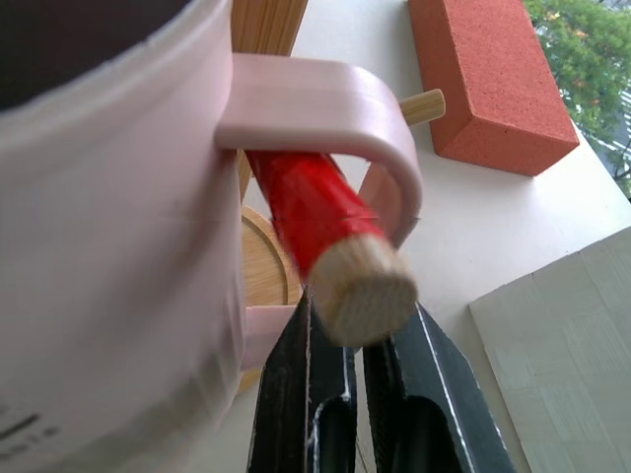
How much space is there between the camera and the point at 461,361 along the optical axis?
0.066 meters

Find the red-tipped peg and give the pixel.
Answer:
[311,207]

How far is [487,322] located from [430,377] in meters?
0.223

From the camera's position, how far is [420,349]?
0.216ft

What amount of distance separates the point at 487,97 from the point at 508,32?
125 mm

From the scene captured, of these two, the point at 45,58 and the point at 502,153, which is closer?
the point at 45,58

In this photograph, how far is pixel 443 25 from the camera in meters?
0.376

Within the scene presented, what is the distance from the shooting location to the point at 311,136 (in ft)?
0.184

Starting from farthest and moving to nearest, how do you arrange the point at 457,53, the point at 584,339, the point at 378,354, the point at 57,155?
the point at 457,53 > the point at 584,339 > the point at 378,354 > the point at 57,155

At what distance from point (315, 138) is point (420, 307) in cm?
3.8

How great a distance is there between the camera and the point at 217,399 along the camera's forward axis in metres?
0.098

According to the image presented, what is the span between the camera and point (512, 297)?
246mm

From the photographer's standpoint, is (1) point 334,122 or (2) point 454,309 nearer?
(1) point 334,122

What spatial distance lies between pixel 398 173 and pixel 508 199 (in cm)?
33.1

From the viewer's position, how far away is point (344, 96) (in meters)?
0.062

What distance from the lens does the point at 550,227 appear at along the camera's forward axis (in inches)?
13.81

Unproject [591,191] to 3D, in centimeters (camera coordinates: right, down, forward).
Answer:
(29.5, -4.7, 40.4)

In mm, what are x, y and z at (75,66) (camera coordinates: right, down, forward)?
(-25, -18, 41)
